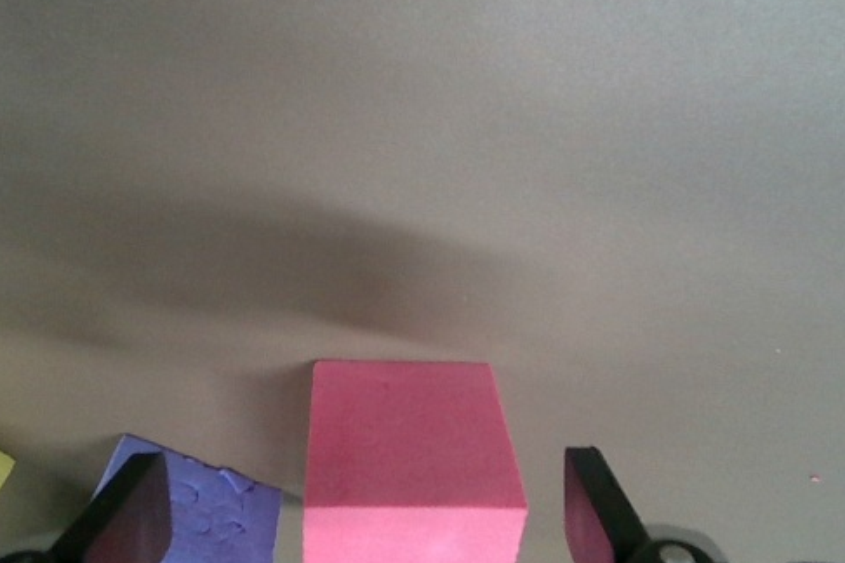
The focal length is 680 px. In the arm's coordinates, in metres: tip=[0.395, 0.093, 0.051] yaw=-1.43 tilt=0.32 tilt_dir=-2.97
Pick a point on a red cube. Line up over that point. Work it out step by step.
Red cube: pixel (414, 478)
Going straight down, the gripper lands at: (375, 322)
Error right in the picture ≈ 0.012 m
Error up in the picture ≈ -0.018 m
Picture right, in the arm's axes = (cos(yaw), sin(yaw)) = (cos(-1.43), sin(-1.43)) = (0.140, -0.990)
Picture up, in the arm's axes = (-sin(yaw), cos(yaw)) = (0.990, 0.140)
Move = error right * picture right + error up * picture up = 0.012 * (0.140, -0.990) + (-0.018) * (0.990, 0.140) = (-0.016, -0.014) m
New position = tip + move = (0.395, 0.093) + (-0.016, -0.014) = (0.379, 0.079) m
Length of the move = sqrt((-0.016)^2 + (-0.014)^2) = 0.021 m
Lined up before the move (within 0.02 m)? 0.021 >= 0.02, so no
